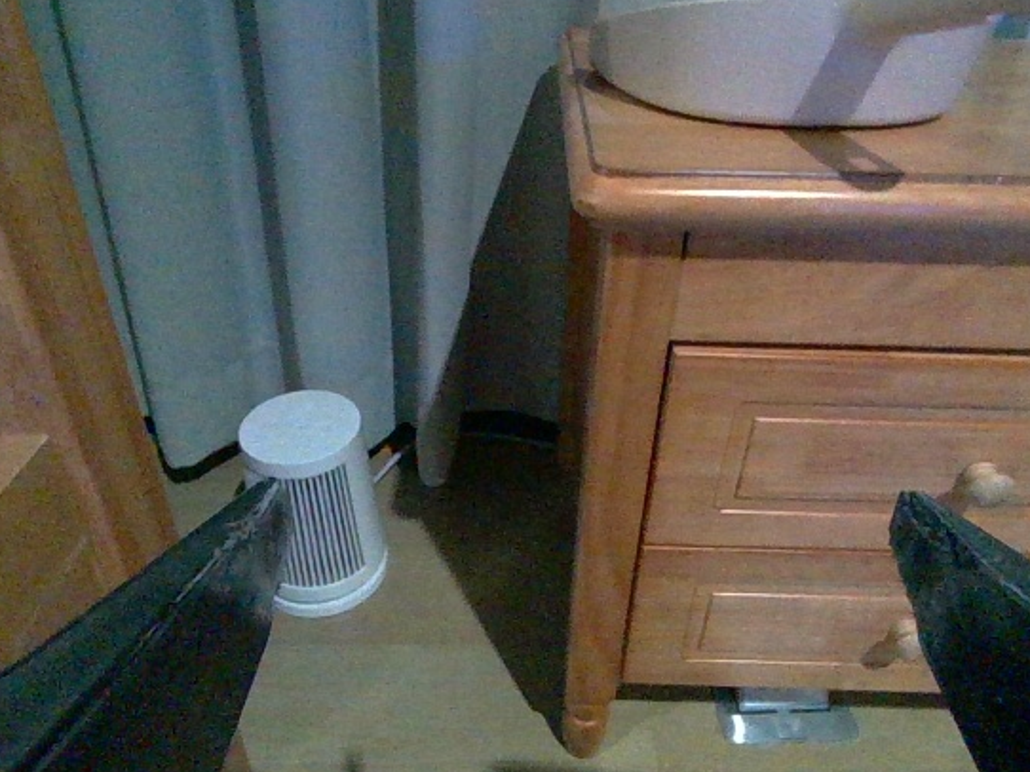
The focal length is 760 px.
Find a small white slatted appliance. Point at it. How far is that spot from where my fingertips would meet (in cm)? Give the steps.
Where the fingertips would meet: pixel (588, 512), depth ≈ 10.2 cm
Small white slatted appliance: pixel (301, 438), depth ≈ 70.4 cm
Ahead = object depth − fingertip depth = 70.4 − 10.2 = 60.2 cm
Right of the fingertips ≈ -21.4 cm
Down from the fingertips ≈ 5.8 cm
Distance = √(ahead² + right² + down²) = √(60.2² + (-21.4)² + 5.8²) = 64.2 cm
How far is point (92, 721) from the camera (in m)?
0.064
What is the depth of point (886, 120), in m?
0.409
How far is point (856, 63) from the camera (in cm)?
38.3
